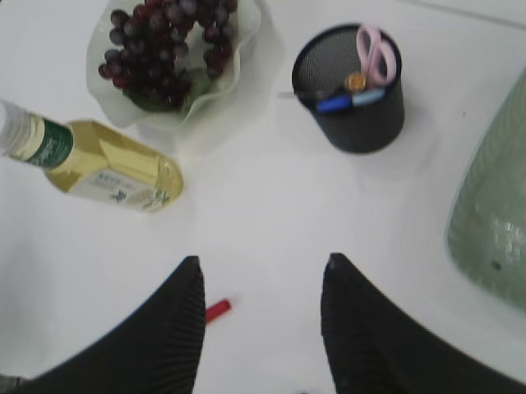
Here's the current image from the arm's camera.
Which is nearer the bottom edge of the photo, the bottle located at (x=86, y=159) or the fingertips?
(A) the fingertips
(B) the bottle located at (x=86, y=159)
(A) the fingertips
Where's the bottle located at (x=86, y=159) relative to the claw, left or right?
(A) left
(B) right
(A) left
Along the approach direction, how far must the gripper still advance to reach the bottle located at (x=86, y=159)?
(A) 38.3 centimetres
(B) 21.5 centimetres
(B) 21.5 centimetres
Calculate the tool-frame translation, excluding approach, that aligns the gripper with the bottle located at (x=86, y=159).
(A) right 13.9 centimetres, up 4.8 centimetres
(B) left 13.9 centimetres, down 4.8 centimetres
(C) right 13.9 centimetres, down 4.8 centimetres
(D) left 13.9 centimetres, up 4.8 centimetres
(B) left 13.9 centimetres, down 4.8 centimetres
